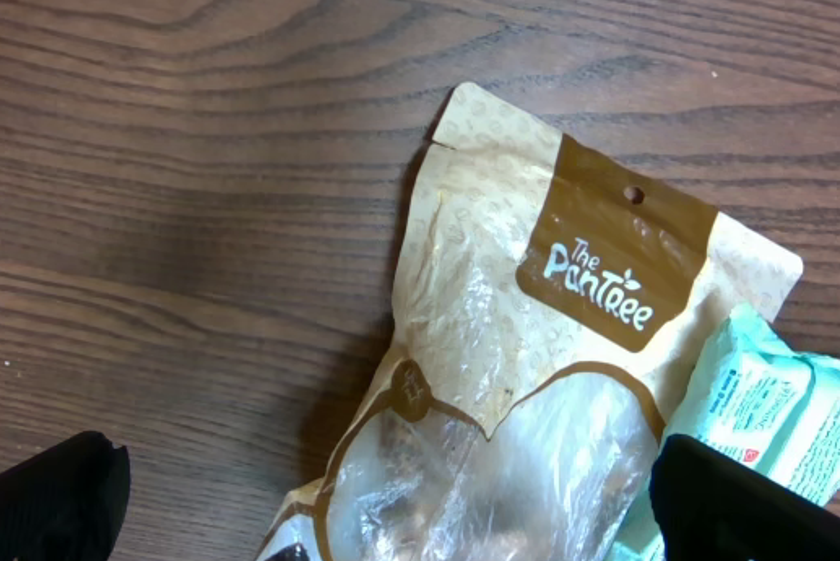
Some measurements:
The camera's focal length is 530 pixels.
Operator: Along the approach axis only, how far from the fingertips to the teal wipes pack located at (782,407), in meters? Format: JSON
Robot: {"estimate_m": 0.071}
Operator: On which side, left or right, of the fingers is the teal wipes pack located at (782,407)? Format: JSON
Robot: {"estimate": "right"}
